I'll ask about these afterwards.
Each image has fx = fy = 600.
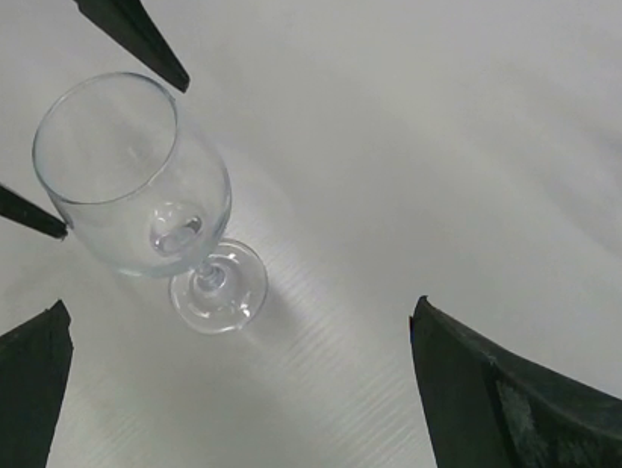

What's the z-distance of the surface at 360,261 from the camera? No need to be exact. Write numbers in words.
four hundred nine millimetres

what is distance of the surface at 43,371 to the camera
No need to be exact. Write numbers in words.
one hundred twenty-six millimetres

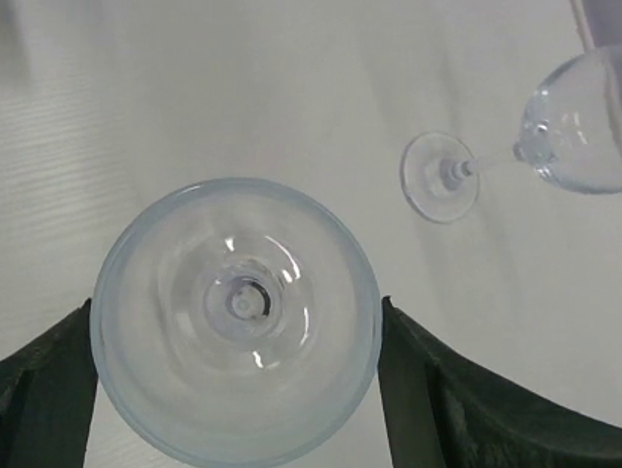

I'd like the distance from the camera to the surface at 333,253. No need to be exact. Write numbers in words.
one hundred sixty-nine millimetres

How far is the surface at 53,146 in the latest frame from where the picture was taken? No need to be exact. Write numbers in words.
three hundred thirty-eight millimetres

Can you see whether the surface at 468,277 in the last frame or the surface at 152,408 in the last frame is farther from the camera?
the surface at 468,277 in the last frame

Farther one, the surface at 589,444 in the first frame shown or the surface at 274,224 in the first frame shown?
the surface at 274,224 in the first frame shown

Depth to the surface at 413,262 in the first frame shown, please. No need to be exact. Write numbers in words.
four hundred five millimetres

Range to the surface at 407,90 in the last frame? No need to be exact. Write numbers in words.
four hundred fifty-six millimetres

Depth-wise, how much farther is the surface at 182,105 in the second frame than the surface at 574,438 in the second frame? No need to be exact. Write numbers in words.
three hundred six millimetres

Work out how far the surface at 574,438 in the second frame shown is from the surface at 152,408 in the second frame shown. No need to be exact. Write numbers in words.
one hundred eleven millimetres

